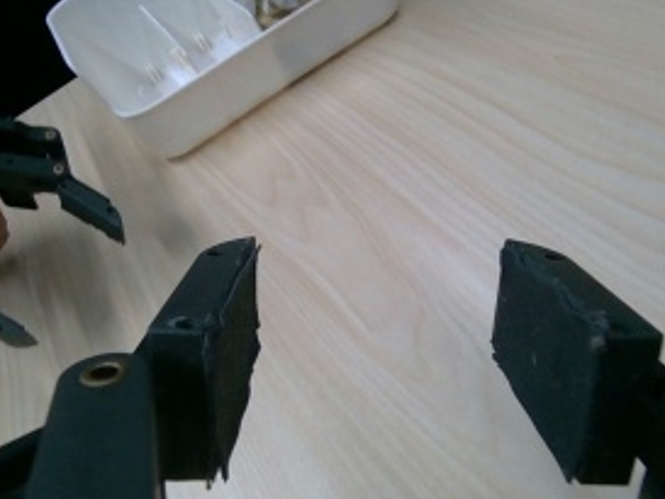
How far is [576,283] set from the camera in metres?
0.082

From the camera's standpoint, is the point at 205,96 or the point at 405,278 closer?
the point at 405,278

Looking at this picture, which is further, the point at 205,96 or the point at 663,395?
the point at 205,96

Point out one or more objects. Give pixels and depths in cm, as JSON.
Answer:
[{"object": "tray", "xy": [274, 66], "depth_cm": 36.0}]

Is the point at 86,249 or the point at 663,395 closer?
the point at 663,395

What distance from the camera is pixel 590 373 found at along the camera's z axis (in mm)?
72

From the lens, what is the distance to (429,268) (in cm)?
25.2

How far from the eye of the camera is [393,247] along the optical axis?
0.267 m

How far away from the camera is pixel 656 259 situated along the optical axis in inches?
8.56

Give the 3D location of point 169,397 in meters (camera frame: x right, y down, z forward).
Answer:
(-0.022, 0.020, 0.072)

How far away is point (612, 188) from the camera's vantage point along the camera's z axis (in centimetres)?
24.4

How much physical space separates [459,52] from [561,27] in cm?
6.2

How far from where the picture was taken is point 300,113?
1.193ft

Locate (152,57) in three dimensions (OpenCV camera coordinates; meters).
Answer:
(-0.153, -0.164, 0.443)

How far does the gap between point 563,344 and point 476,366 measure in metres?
0.144

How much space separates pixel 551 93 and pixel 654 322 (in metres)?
0.146

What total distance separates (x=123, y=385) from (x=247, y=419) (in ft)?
0.604

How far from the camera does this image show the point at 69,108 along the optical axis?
0.499 m
